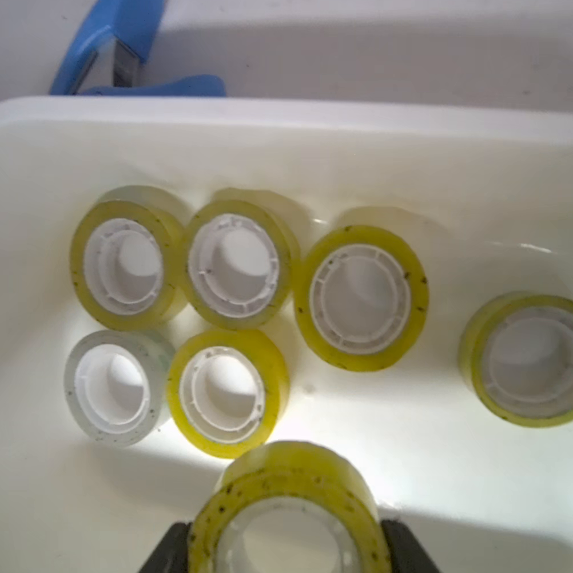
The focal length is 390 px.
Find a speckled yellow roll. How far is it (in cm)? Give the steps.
Position in the image: (289, 476)
Opposite edges: (188, 554), (389, 554)
Span in pixels = 389 − 188 = 201 px
Actual span ≈ 4.0 cm
Depth = focal length × actual span ÷ span in pixels = 390 × 4.0 ÷ 201 = 7.8 cm
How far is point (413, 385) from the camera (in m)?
0.15
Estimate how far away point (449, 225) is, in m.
0.15
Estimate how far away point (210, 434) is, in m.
0.16
